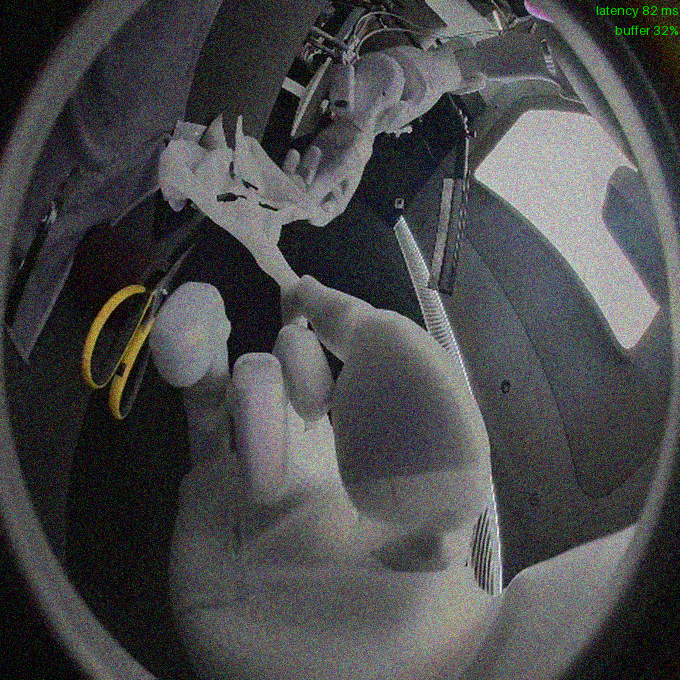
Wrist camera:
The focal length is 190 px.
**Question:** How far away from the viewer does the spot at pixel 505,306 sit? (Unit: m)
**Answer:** Around 1.13m

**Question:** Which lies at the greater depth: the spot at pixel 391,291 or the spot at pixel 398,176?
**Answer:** The spot at pixel 398,176

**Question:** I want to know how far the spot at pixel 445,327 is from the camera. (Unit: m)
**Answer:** Around 1.68m

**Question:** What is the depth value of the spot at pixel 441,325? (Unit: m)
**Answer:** Around 1.74m

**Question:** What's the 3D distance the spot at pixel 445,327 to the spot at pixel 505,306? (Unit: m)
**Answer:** Around 0.62m

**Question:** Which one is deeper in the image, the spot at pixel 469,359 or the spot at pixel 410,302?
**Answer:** The spot at pixel 410,302

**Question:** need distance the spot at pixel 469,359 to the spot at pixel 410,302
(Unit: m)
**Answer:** Around 0.78m

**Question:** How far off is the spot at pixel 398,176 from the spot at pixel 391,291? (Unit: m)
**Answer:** Around 1.58m

